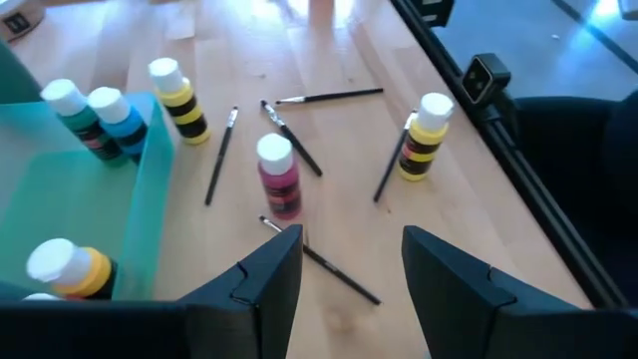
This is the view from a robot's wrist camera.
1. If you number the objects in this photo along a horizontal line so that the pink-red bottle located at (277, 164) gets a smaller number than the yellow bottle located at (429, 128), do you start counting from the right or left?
Left
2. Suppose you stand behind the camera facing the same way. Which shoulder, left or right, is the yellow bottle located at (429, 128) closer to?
Right
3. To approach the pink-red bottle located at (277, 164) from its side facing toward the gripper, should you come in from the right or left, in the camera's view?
Right
